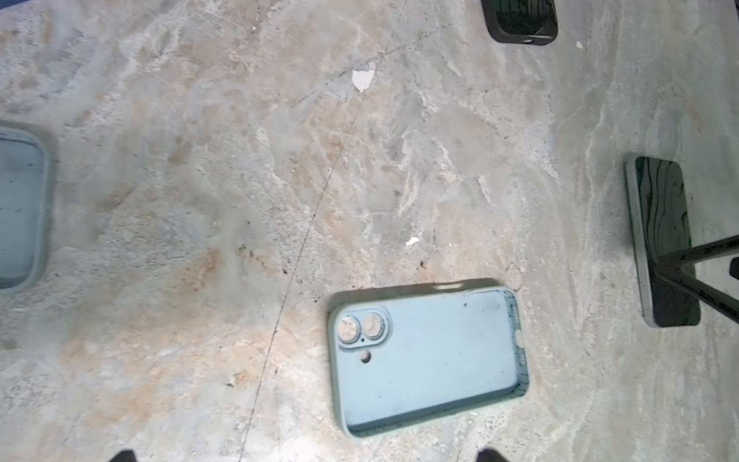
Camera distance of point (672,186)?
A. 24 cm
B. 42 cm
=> B. 42 cm
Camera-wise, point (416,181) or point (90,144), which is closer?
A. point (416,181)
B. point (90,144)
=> B. point (90,144)
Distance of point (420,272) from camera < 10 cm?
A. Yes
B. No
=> B. No
